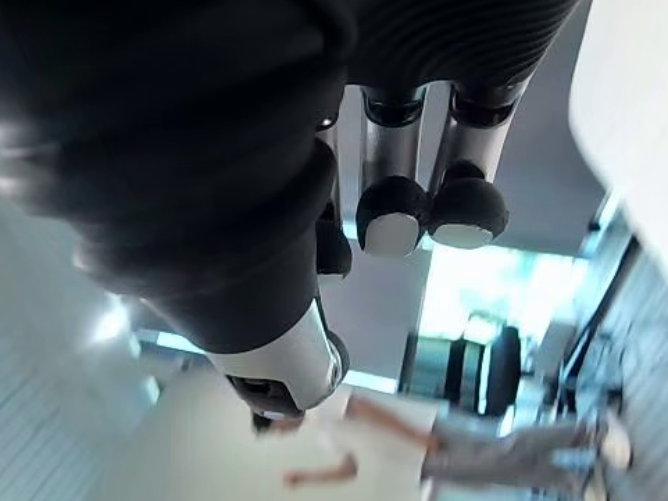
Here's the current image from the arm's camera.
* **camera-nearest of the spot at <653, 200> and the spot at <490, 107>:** The spot at <490, 107>.
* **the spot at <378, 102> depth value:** 12.0 cm.
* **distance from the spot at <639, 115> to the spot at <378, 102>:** 72.2 cm.
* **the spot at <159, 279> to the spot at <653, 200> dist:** 66.7 cm.
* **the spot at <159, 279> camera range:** 6.7 cm.
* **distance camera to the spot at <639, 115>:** 66.8 cm.
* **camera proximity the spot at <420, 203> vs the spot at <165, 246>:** The spot at <165, 246>.
